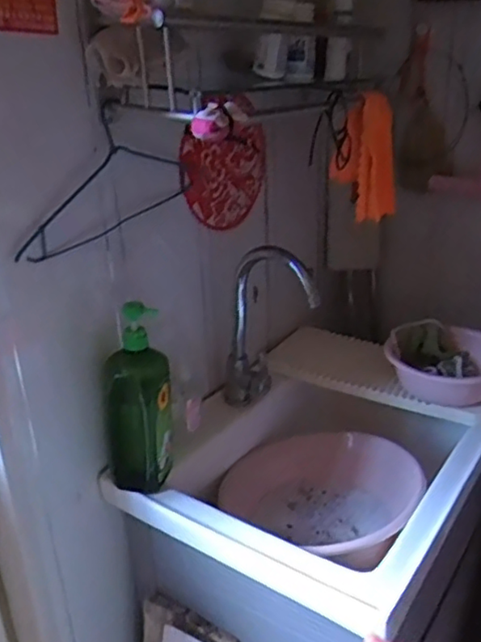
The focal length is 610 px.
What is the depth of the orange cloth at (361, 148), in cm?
103.9
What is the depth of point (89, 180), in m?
0.81
